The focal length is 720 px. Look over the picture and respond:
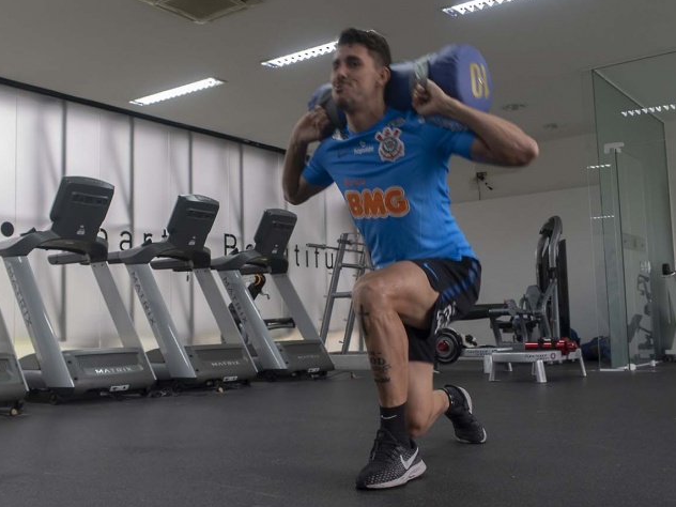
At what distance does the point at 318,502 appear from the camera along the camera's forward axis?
1.84m

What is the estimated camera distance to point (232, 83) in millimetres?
7377

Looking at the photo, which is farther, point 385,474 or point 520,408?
point 520,408

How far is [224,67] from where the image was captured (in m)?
6.93

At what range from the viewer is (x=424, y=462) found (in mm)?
2312

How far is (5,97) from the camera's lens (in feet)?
23.2

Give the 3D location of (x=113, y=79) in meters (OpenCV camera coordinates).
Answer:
(-2.23, -1.73, 7.11)

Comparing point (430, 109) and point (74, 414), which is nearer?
point (430, 109)

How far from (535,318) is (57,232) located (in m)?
4.47

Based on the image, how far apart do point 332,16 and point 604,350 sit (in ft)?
14.6

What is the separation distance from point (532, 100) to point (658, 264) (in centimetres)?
247

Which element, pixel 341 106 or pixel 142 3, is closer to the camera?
pixel 341 106

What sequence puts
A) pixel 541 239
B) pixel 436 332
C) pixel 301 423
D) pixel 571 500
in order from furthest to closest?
pixel 541 239 → pixel 301 423 → pixel 436 332 → pixel 571 500

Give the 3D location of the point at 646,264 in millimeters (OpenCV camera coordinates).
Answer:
(3477, 126, 8233)

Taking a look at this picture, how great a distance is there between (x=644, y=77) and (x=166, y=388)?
569 centimetres

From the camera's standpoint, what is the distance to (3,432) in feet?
11.3

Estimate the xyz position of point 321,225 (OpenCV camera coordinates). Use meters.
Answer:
(-0.25, -0.42, 10.71)

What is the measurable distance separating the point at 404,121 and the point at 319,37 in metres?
4.37

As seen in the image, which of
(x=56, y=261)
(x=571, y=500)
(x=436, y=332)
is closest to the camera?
(x=571, y=500)

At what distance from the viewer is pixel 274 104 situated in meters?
8.11

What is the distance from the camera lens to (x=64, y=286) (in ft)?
24.0

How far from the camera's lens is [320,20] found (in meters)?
5.99

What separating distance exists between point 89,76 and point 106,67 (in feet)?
0.98
